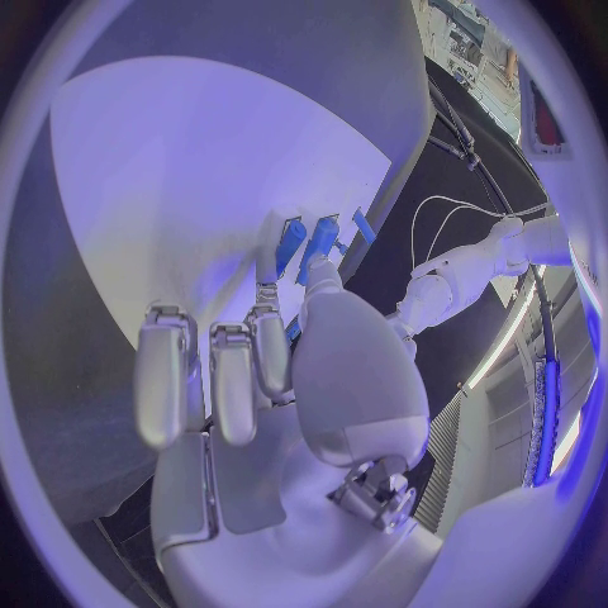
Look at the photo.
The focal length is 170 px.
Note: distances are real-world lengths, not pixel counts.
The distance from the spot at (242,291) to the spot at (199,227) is 69 mm.
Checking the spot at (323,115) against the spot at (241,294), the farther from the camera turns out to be the spot at (241,294).
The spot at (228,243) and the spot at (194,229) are 26 mm apart.
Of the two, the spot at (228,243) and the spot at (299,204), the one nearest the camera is the spot at (228,243).
